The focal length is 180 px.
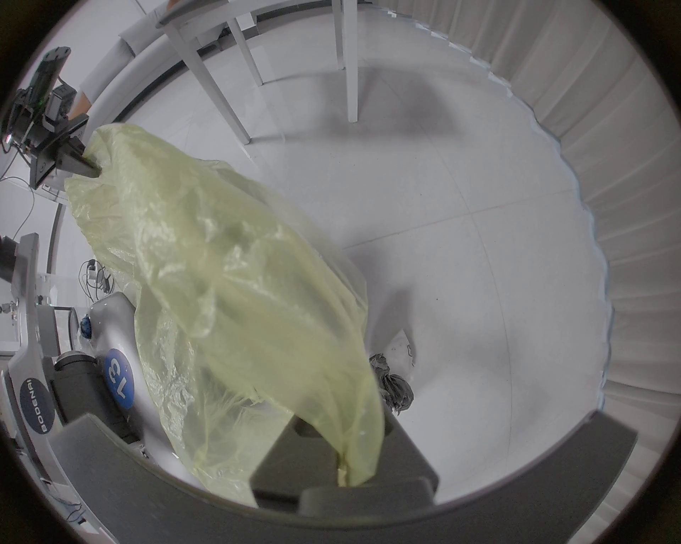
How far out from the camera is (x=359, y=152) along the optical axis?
0.430m

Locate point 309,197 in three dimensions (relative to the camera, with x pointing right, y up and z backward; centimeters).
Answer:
(-7.4, 18.3, -42.2)

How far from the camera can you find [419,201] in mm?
403

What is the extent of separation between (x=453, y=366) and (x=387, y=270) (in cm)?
27.4

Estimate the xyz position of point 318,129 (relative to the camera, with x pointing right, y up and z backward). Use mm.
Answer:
(-63, 416, -449)

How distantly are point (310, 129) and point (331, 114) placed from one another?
8.7 cm

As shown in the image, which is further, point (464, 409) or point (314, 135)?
point (314, 135)

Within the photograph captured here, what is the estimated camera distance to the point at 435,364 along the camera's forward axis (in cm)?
36.0

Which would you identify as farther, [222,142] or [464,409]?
[222,142]

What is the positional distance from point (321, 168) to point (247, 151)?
25.4 centimetres

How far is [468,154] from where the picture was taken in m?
0.411

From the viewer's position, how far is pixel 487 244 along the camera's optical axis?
37.9cm

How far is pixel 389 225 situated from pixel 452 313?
24.5cm

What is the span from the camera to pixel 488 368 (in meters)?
0.346

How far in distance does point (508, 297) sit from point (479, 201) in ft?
0.842

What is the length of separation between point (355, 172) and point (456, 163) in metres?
0.288

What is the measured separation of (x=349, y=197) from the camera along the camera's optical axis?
1.362 ft

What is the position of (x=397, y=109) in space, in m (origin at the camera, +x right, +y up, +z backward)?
(0.180, 0.514, -0.445)

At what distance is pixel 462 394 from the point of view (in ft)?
1.134

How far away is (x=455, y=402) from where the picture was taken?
1.130ft
